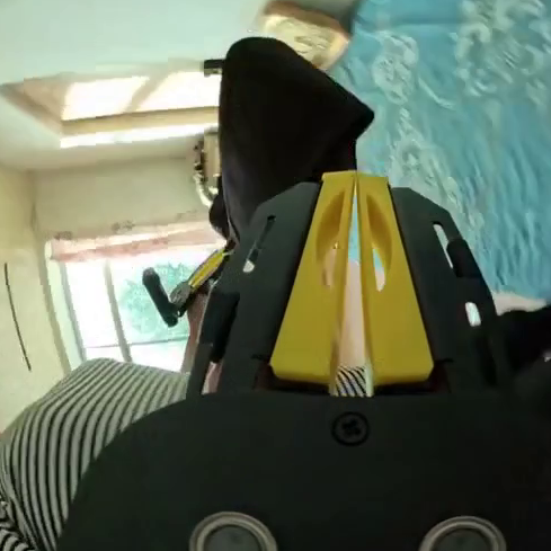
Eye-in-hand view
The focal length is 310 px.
> In terms of distance to the camera, which is greater: point (190, 214) or point (305, 41)?
Point (190, 214)
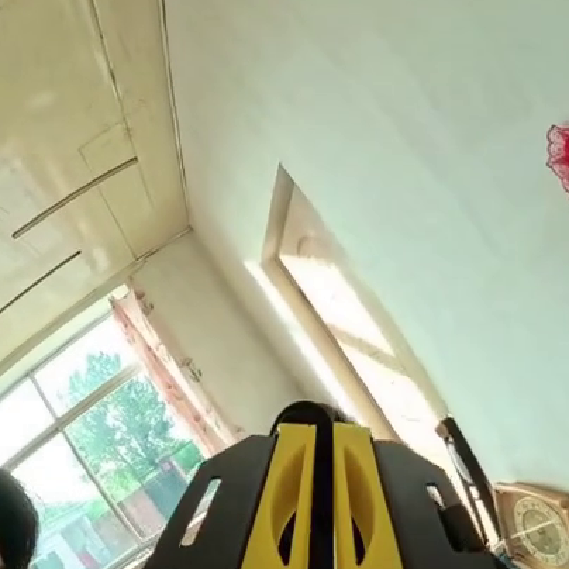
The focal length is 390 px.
> In terms of distance to the camera, which is greater: point (176, 241) or point (511, 228)?
Point (176, 241)
